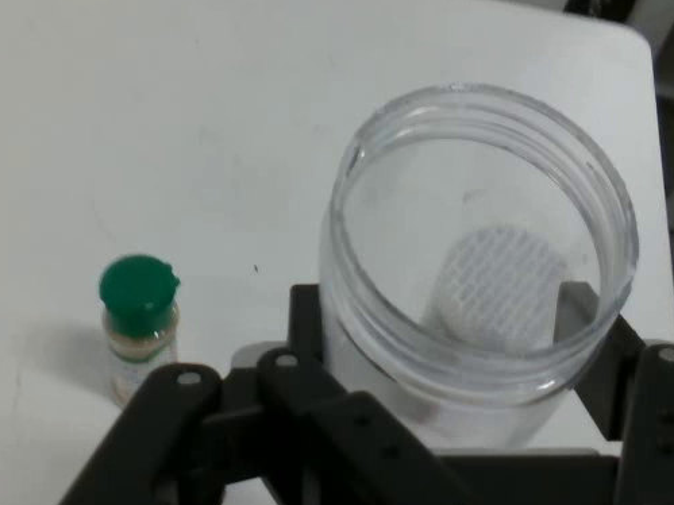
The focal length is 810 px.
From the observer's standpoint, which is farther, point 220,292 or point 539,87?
point 539,87

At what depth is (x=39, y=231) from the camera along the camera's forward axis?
0.527m

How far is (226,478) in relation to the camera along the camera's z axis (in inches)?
5.61

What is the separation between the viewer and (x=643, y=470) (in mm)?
113

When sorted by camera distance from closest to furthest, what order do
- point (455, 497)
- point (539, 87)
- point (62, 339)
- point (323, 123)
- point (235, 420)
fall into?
point (455, 497), point (235, 420), point (62, 339), point (323, 123), point (539, 87)

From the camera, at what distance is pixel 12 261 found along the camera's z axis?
1.675 ft

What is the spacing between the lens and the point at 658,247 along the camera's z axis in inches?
23.03

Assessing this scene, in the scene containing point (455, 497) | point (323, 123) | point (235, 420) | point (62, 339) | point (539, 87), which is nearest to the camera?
point (455, 497)

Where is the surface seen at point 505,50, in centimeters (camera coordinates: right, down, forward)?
(14.4, -17.3, 70.0)

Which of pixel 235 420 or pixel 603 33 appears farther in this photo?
pixel 603 33

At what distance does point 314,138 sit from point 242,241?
0.368 feet

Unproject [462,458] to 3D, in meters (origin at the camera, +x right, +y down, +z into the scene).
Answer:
(0.018, 0.030, 0.121)

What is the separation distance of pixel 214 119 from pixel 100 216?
0.121 m

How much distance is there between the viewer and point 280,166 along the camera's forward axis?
58.7 centimetres

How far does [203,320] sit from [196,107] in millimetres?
192

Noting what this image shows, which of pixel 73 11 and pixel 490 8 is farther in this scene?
pixel 490 8

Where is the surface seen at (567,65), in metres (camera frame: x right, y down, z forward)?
(0.195, -0.159, 0.699)

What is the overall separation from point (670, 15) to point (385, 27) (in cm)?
58.4

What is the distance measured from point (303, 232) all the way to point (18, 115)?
0.229 m

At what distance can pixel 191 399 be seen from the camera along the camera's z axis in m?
0.135

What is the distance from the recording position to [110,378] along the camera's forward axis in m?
0.469

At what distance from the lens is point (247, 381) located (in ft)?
0.492

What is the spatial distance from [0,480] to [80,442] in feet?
0.140
